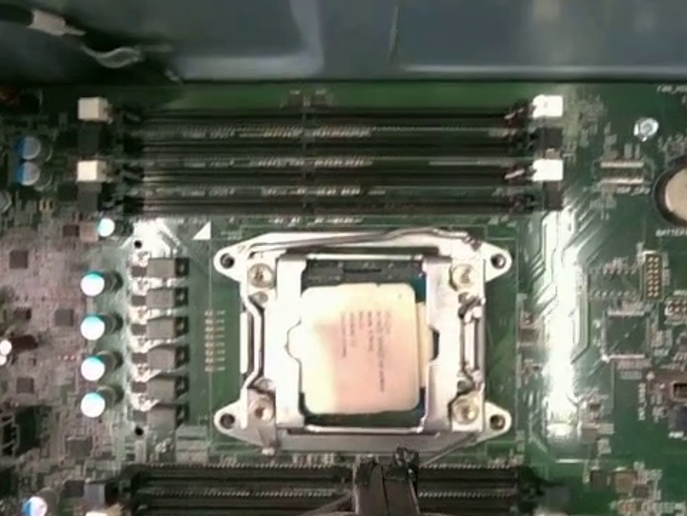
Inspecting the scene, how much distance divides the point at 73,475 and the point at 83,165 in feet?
0.362

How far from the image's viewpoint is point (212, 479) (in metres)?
0.198

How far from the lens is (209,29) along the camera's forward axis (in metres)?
0.169

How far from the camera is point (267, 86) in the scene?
0.201m

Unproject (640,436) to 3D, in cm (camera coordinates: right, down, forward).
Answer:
(10.5, 6.3, 19.7)

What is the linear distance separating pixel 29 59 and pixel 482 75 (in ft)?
0.490

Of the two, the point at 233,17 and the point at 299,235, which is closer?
the point at 233,17

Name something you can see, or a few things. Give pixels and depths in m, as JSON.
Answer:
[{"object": "cpu", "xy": [360, 348], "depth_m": 0.191}, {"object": "motherboard", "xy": [636, 329], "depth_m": 0.198}, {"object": "square metal-framed socket", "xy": [246, 345], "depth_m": 0.196}]

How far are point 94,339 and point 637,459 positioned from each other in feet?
0.648

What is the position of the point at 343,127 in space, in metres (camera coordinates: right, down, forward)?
(0.000, -0.045, 0.199)

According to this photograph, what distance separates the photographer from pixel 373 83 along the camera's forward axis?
0.655ft

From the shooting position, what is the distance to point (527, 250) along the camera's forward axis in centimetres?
19.9

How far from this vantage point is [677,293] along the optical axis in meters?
0.198

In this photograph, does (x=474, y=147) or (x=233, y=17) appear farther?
(x=474, y=147)

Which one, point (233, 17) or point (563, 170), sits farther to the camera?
point (563, 170)

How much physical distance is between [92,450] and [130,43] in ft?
0.460

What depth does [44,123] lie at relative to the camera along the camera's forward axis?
0.666ft

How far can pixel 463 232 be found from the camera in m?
0.196
